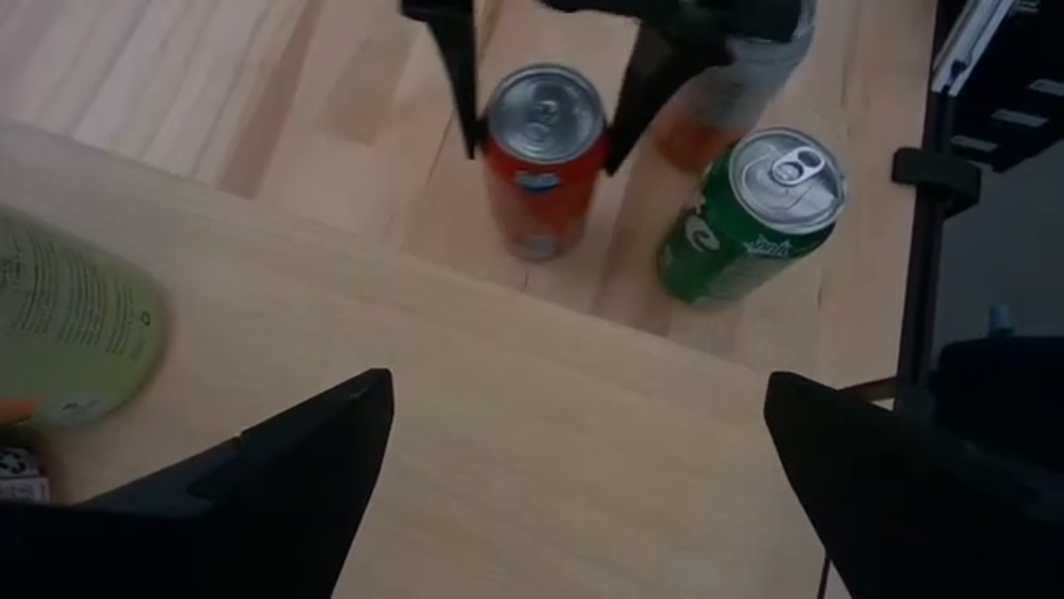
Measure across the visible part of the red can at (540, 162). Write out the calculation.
Actual size ~ 5.7 cm
Opposite edges: (484, 162), (604, 162)
Size in the image = 604 - 484 = 120 px
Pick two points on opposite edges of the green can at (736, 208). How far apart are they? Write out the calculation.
Actual size ~ 5.5 cm
Opposite edges: (707, 179), (791, 262)
Size in the image = sqrt((791 - 707)**2 + (262 - 179)**2) = 118 px
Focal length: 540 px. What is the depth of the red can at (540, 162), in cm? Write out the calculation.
Depth = focal length * actual size / size in the image = 540 * 5.7 / 120 = 25.6 cm
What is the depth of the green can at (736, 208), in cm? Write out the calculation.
Depth = focal length * actual size / size in the image = 540 * 5.5 / 118 = 25.2 cm
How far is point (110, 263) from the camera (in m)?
0.179
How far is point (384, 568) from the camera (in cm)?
17.8
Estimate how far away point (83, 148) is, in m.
0.215
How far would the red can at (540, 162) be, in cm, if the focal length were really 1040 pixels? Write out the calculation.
Depth = focal length * actual size / size in the image = 1040 * 5.7 / 120 = 49.4 cm
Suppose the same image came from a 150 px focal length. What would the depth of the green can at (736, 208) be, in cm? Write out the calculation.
Depth = focal length * actual size / size in the image = 150 * 5.5 / 118 = 7.0 cm
